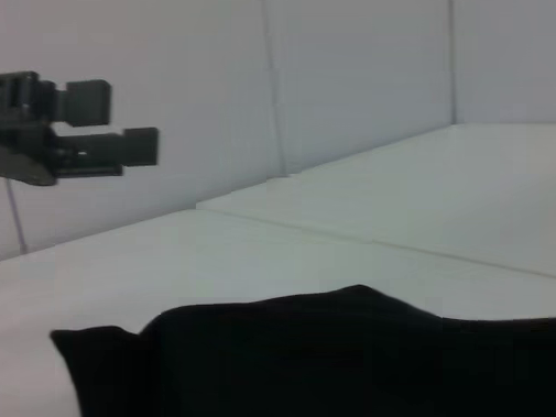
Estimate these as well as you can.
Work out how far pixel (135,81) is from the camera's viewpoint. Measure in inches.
33.1 inches

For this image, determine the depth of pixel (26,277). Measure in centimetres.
67.2 centimetres

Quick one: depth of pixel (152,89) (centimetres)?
85.4 centimetres

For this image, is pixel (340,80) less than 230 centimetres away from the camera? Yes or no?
yes

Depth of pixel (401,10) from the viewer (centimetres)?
110.0 centimetres

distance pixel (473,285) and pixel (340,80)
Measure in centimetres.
61.6 centimetres

